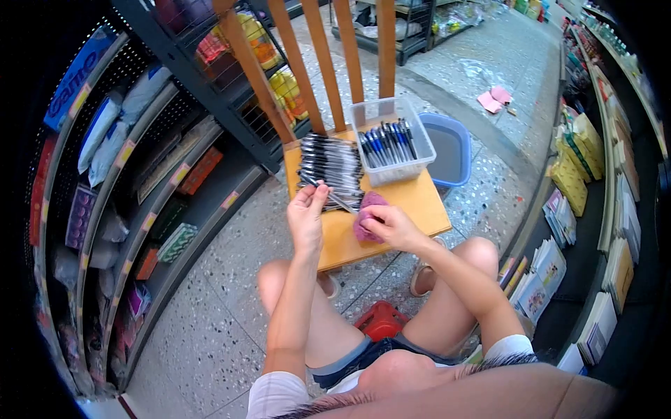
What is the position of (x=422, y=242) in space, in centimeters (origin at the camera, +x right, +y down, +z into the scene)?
(13.1, 5.0, 34.7)

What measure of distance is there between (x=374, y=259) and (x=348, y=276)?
5.06 inches

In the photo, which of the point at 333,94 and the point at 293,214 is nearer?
the point at 293,214

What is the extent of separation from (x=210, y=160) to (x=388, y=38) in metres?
0.874

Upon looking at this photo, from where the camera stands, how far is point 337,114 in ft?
1.679

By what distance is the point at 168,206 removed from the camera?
790mm

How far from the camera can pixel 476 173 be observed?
89.9cm

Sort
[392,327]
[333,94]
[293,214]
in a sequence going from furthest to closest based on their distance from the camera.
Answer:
[392,327] > [333,94] > [293,214]

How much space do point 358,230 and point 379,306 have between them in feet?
1.593

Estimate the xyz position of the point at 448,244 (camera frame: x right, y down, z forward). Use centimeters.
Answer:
(43.4, 13.5, 82.4)

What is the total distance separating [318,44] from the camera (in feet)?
1.109

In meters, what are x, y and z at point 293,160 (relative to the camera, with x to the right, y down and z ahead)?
(-0.141, -0.140, 0.556)

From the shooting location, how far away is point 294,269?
1.120 feet

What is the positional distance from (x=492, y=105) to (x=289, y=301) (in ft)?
4.596

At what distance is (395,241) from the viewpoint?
1.167 ft

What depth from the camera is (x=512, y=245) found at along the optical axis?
0.779 metres

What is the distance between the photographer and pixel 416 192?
0.529 metres

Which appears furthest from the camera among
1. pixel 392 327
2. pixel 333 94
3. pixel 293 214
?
pixel 392 327

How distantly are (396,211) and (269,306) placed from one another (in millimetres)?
318

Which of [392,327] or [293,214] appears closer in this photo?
[293,214]

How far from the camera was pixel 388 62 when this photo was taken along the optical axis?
41.6 cm

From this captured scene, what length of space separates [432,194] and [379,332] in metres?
0.421
